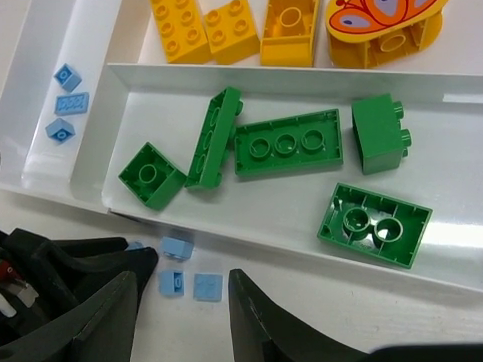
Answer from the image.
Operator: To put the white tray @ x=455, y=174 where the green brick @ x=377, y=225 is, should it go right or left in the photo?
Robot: left
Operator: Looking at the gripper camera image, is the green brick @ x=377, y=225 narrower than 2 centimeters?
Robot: no
